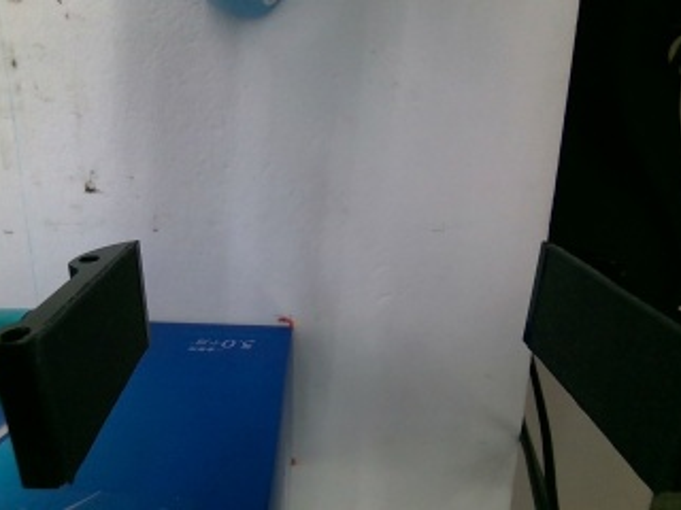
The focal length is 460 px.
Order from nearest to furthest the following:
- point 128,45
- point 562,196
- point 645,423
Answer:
point 645,423
point 128,45
point 562,196

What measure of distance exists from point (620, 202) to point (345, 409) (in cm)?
24.6

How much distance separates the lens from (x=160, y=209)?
9.95 inches

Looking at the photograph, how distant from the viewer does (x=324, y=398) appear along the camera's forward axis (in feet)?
0.94

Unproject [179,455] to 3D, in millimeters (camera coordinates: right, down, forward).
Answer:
(-55, 69, 154)

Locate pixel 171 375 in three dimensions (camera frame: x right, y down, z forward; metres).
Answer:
(-0.078, 0.056, 0.207)

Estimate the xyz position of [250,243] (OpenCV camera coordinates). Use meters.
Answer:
(-0.052, -0.007, 0.260)

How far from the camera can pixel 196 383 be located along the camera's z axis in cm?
20.2

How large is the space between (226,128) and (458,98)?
0.12 m

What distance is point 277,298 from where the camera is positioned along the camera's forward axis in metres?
0.27

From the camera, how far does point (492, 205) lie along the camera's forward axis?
264mm

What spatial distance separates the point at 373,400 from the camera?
11.31 inches

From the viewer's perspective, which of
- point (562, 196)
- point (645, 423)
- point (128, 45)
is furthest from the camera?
point (562, 196)

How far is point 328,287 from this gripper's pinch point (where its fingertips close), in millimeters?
156

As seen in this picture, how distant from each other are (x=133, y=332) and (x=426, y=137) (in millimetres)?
199

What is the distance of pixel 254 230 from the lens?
259mm

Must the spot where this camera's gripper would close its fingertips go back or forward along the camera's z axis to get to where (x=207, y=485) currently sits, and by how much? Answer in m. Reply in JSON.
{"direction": "forward", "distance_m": 0.028}

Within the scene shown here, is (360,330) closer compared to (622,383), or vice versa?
(622,383)

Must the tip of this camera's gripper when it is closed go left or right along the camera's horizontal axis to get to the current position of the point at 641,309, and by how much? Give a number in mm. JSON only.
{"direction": "right", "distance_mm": 48}

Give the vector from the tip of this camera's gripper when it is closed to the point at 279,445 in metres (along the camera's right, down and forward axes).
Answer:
(-0.021, 0.064, 0.057)

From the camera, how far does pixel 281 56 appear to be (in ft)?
0.78

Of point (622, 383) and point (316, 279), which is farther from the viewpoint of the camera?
point (316, 279)

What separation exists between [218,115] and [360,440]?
21.4cm

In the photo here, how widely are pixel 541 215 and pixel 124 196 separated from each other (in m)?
0.23

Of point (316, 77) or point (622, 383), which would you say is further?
point (316, 77)

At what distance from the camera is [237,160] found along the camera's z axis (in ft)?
0.82

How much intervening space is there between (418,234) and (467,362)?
85mm
